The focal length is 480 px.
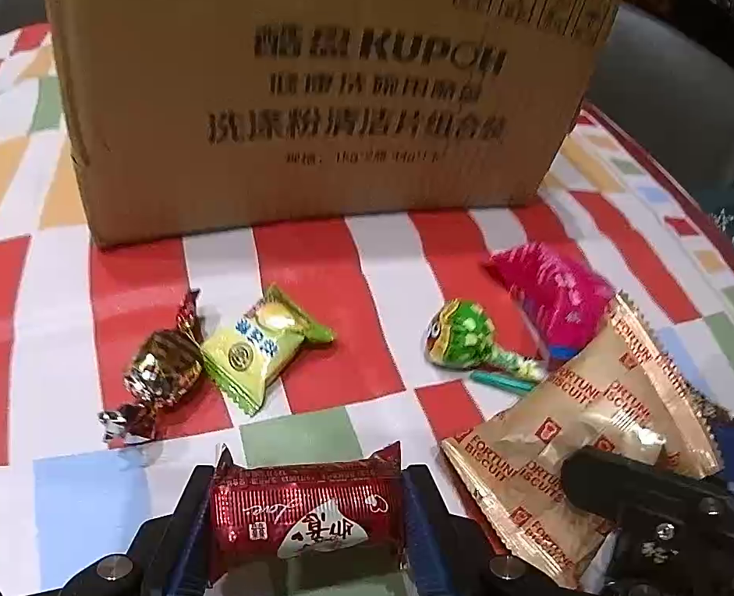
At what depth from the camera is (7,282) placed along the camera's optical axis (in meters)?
0.165

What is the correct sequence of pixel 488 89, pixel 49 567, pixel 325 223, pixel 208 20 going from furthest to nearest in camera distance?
pixel 325 223
pixel 488 89
pixel 208 20
pixel 49 567

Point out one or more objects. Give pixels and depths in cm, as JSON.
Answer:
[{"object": "red candy", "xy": [308, 516], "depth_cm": 9.9}, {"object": "yellow-green candy", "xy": [265, 349], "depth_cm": 15.6}, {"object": "cardboard box", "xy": [324, 76], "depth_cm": 16.4}, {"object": "gold candy", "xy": [164, 368], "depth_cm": 13.6}]

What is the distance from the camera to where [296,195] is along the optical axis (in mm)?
206

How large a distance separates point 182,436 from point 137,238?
3.70 inches

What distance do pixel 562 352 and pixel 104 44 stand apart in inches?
7.59

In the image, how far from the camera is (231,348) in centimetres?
15.7

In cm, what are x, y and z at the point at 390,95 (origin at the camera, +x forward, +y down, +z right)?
(18.0, -8.1, 1.1)

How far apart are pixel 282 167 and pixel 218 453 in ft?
0.378

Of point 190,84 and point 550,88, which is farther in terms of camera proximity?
point 550,88

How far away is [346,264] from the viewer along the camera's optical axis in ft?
0.679

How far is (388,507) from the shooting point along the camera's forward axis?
0.107 m

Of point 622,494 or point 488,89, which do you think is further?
point 488,89

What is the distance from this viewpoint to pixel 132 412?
121 millimetres

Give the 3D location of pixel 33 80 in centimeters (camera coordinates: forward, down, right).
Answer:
(30.2, -19.5, -26.8)

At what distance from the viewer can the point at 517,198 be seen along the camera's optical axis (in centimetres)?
26.0

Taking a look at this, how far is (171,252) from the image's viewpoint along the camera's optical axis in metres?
0.193

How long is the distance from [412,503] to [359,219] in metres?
0.153
